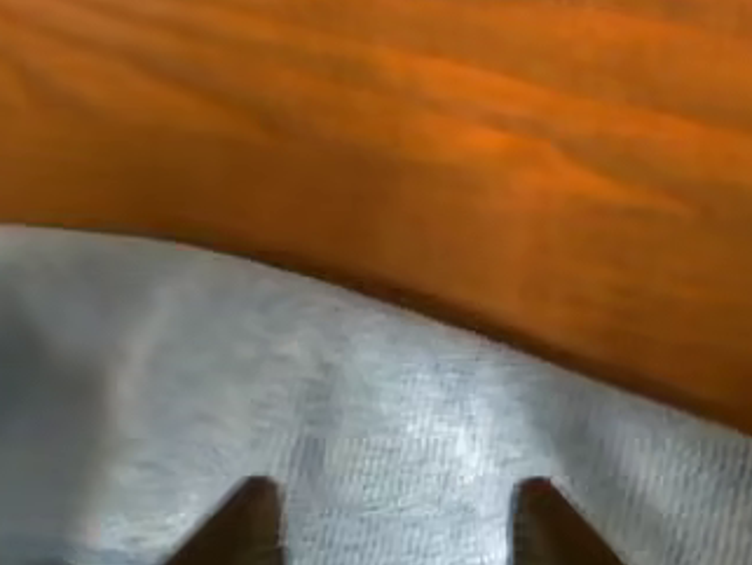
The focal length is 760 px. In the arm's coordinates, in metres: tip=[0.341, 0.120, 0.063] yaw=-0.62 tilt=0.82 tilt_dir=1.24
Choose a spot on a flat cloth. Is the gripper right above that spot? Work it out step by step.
Flat cloth: pixel (425, 448)
Spot straight below the gripper: (491, 536)
Offset right in the picture ≈ -0.014 m
Offset up in the picture ≈ 0.018 m
Picture right, in the arm's axes = (cos(yaw), sin(yaw)) = (cos(-0.62), sin(-0.62)) = (0.814, -0.581)
Picture up, in the arm's axes = (-sin(yaw), cos(yaw)) = (0.581, 0.814)
Move = offset right * picture right + offset up * picture up = -0.014 * (0.814, -0.581) + 0.018 * (0.581, 0.814) = (-0.001, 0.023) m
Target = tip + move = (0.341, 0.120) + (-0.001, 0.023) = (0.340, 0.143) m
Distance to move = sqrt((-0.001)^2 + 0.023^2) = 0.023 m
Lined up (within 0.02 m)? 0.023 >= 0.02, so no
